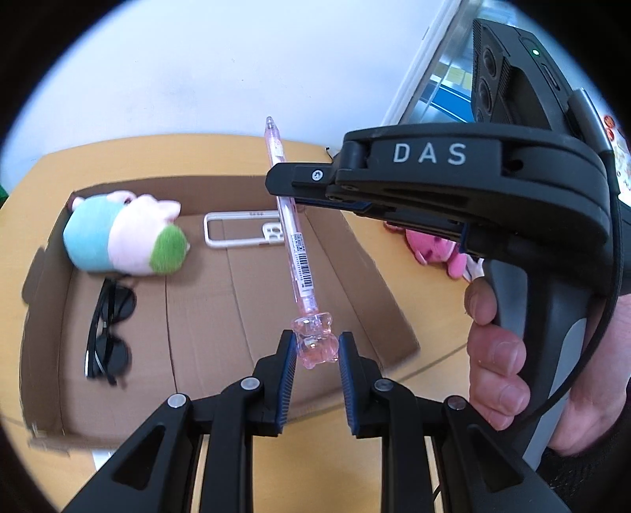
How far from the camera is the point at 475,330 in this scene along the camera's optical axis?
0.080 meters

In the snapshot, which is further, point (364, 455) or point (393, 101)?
point (393, 101)

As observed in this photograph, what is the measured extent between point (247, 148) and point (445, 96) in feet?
2.425

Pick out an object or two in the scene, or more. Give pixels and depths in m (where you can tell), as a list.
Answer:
- white phone case (245, 231): 0.383 m
- bright pink plush (430, 249): 0.490 m
- clear pink pen (298, 249)
- open cardboard box (347, 241): 0.362 m
- pastel plush toy (122, 237): 0.220 m

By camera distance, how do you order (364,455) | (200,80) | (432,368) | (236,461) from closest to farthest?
(236,461) → (364,455) → (432,368) → (200,80)

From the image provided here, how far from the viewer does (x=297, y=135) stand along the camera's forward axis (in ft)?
2.616

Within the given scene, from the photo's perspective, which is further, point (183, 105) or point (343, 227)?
point (183, 105)

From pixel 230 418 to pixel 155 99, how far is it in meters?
0.851

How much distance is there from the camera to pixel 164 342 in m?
0.228

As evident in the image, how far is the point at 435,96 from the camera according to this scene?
2.192ft

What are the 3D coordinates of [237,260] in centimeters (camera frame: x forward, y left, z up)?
(34.1, 11.8, 1.5)

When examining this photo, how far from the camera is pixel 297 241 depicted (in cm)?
12.8

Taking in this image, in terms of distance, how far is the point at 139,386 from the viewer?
0.183 meters

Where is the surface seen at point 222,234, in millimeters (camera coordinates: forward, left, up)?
(361, 153, 58)

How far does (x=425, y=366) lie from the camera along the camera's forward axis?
0.343 m

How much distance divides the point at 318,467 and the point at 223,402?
0.731ft

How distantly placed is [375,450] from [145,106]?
98.2 cm

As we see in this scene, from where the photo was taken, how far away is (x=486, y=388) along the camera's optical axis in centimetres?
7.2
